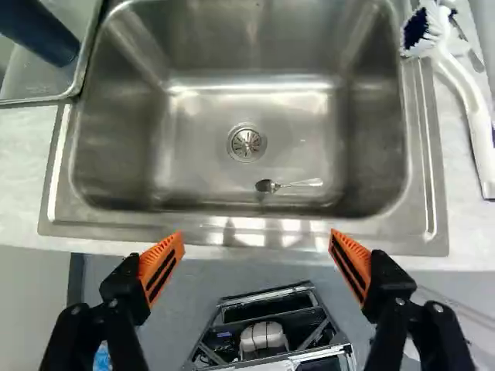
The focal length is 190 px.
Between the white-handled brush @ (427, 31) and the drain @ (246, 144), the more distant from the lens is the drain.
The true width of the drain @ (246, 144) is 11 cm.
